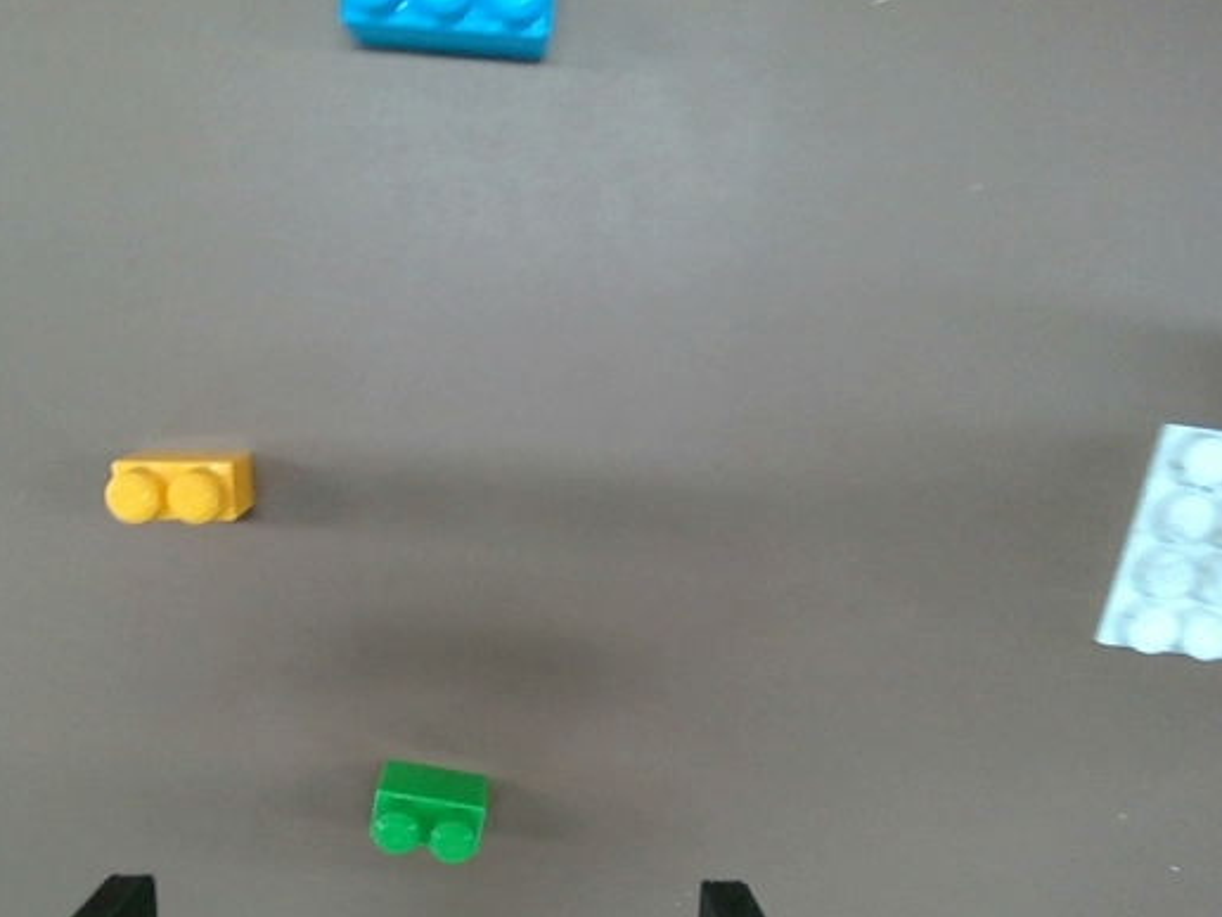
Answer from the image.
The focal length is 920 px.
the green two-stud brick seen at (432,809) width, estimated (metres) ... 0.065
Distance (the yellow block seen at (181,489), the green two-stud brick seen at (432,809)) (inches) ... 8.8
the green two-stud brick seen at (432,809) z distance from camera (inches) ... 20.5
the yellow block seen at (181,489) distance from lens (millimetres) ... 459
